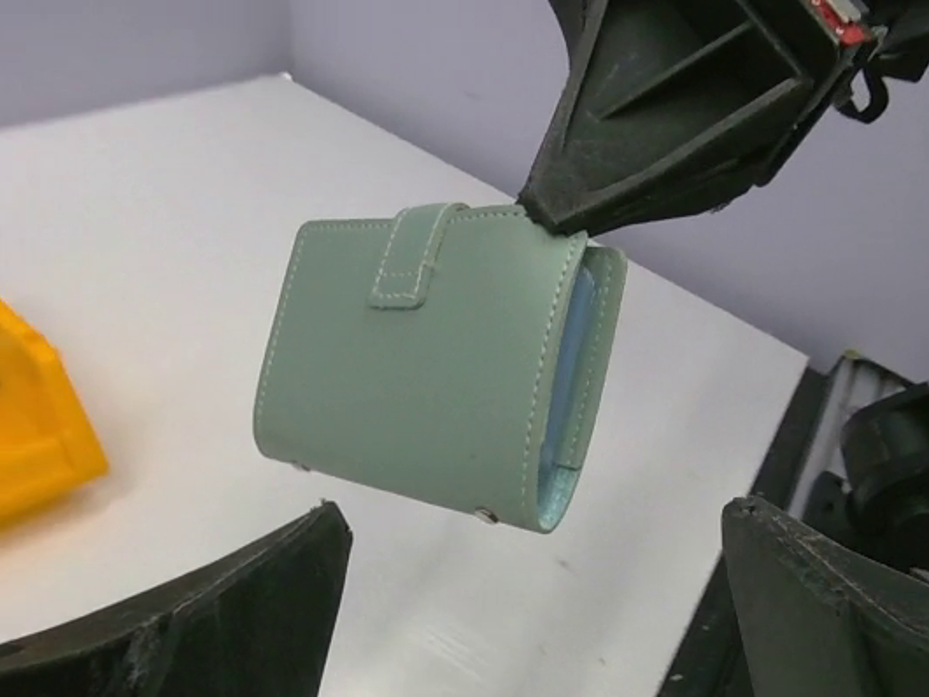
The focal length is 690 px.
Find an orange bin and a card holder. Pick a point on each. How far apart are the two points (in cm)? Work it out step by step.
Orange bin: pixel (51, 454), depth ~ 34.7 cm
Card holder: pixel (437, 363), depth ~ 16.7 cm
Gap in the image plane ~ 23.3 cm
Depth gap = 34.7 - 16.7 = 18.0 cm
Total distance = sqrt(gap in the image plane**2 + depth gap**2) = sqrt(23.3**2 + 18.0**2) = 29.4 cm
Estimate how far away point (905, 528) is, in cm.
38.6
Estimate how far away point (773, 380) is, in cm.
66.5
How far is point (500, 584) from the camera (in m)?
0.416
